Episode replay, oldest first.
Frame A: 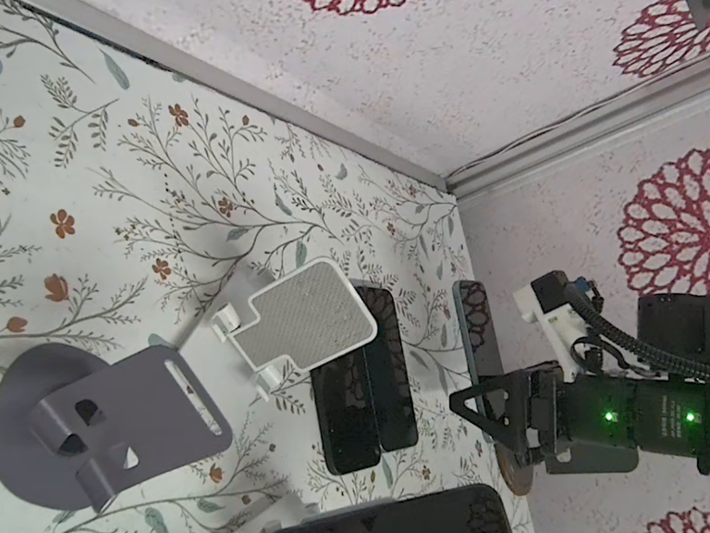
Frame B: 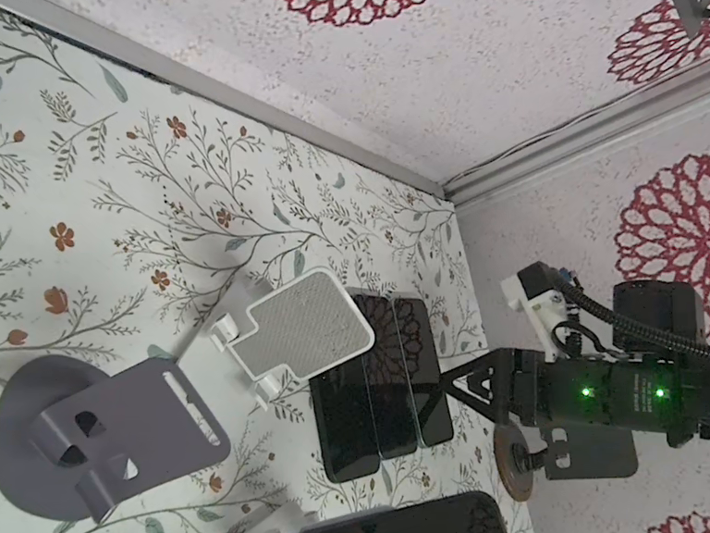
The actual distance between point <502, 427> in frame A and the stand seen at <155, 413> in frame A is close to 36.7 cm.
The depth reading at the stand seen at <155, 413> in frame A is 27.7 cm.
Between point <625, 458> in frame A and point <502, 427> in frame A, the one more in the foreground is point <502, 427> in frame A.
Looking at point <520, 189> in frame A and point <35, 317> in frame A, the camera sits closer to point <35, 317> in frame A.
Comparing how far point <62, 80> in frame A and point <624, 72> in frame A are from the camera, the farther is point <624, 72> in frame A.
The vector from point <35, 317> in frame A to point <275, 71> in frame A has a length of 35.2 cm.
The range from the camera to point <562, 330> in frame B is 62.4 cm.
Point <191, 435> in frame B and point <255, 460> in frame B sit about 17.5 cm from each other.
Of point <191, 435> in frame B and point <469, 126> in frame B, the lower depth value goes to point <191, 435> in frame B.
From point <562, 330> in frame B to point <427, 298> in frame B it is 16.7 cm.
